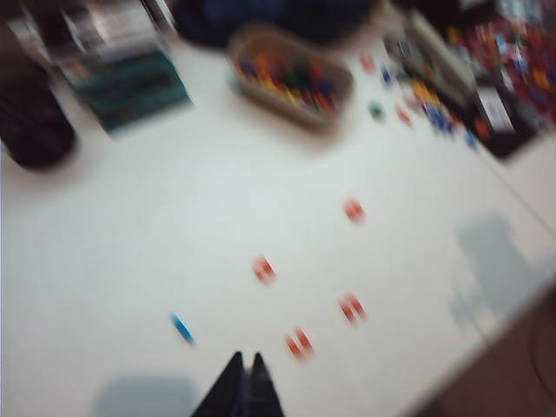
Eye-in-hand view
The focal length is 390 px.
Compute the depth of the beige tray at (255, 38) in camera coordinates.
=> roughly 61.0 centimetres
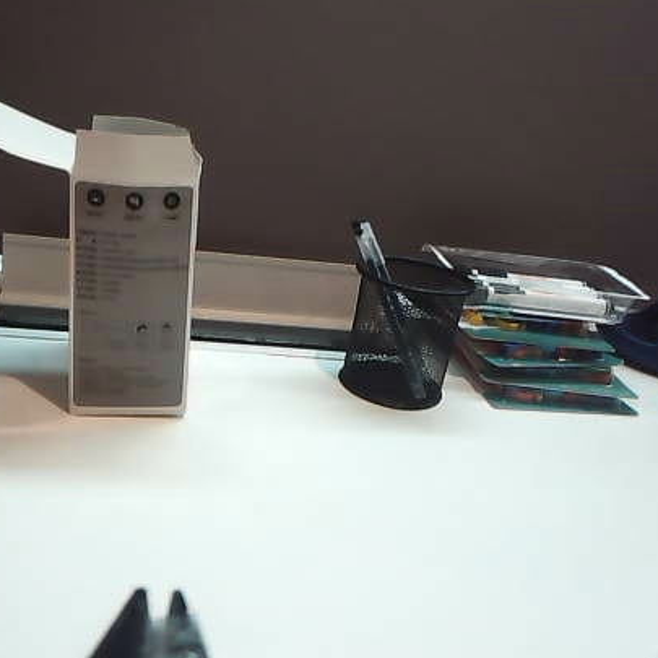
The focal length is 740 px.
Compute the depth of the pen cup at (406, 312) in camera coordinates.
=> roughly 54.8 centimetres
